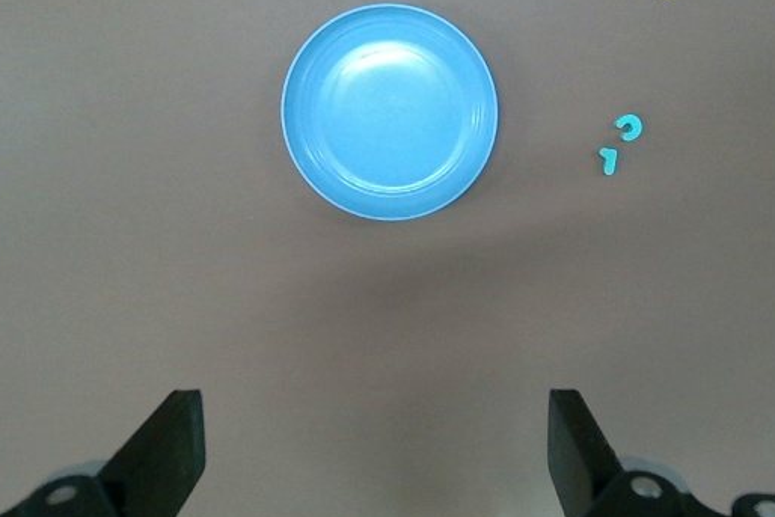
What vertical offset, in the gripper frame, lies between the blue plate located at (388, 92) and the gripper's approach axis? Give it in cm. Up by 11.1 centimetres.
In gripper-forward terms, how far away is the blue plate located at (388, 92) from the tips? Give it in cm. 39.5 centimetres.
